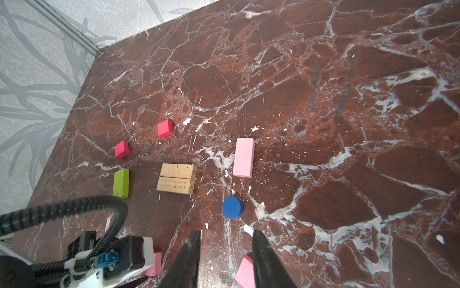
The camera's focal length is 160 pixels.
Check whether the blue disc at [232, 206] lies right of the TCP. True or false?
true
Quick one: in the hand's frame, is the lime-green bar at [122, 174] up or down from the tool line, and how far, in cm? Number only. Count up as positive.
-13.1
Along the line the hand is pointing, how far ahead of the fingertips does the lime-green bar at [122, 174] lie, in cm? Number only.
23.8
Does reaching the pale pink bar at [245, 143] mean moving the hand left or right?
right
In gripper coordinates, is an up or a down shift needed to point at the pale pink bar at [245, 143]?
down
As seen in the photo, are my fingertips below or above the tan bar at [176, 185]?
below
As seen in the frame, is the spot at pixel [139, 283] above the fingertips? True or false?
false
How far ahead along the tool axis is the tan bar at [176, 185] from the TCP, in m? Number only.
0.176
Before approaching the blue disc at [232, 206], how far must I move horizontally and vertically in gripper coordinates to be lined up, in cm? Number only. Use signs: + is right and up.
(1.5, -10.2)
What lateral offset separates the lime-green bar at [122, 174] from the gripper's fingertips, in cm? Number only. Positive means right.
-22.6
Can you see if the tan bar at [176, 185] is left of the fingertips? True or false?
true
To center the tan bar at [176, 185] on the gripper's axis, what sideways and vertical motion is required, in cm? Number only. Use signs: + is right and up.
(-8.6, -11.0)
